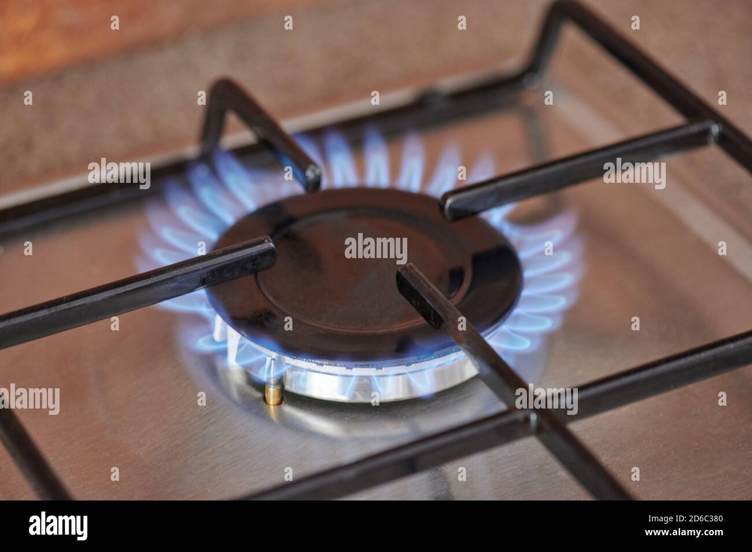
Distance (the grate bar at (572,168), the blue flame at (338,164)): 7.3 cm
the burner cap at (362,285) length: 7.3 cm
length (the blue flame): 11.2 cm
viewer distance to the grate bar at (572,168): 37.4 cm
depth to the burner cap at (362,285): 36.3 cm
